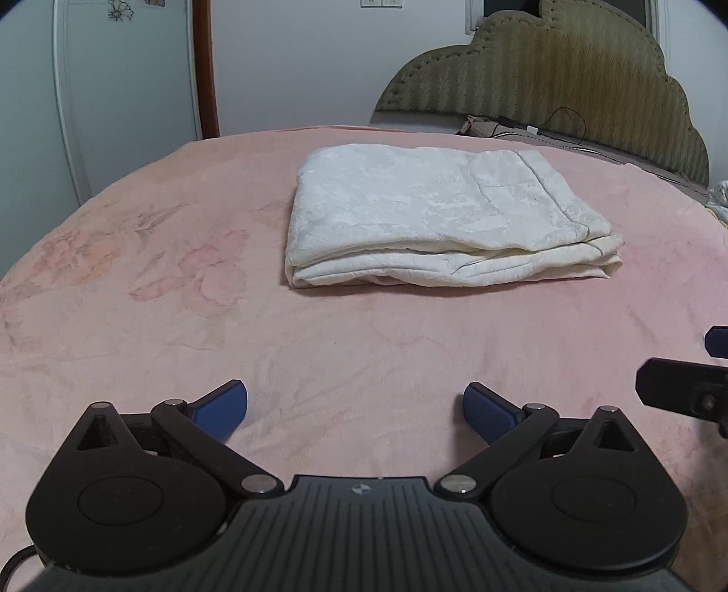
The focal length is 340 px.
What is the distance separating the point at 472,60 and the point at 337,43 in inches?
22.53

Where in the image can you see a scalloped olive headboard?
(568, 77)

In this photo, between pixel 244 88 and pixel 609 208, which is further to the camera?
pixel 244 88

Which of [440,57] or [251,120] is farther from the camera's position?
[251,120]

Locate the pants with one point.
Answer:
(436, 218)

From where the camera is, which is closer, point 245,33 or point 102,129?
point 102,129

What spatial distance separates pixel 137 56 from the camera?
0.71 meters

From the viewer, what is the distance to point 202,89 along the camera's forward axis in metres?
1.18

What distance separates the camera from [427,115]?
1287 mm

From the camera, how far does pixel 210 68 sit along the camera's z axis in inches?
44.51

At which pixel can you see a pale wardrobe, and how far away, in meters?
[122, 82], 0.683 meters

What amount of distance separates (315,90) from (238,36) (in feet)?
1.55

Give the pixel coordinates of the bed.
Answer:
(136, 318)

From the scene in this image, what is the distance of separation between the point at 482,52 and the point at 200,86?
1237 mm

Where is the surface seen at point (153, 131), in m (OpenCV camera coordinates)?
(-0.747, -0.627, 0.925)

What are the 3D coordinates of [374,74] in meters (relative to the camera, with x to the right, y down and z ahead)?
(0.054, -0.984, 1.198)

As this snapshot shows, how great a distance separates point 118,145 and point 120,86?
20.7 cm

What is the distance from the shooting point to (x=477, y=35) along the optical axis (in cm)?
101.2

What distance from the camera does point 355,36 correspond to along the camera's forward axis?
1.09 meters

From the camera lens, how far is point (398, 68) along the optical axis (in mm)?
1172

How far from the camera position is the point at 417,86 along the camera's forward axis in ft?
3.84

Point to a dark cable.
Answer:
(564, 121)
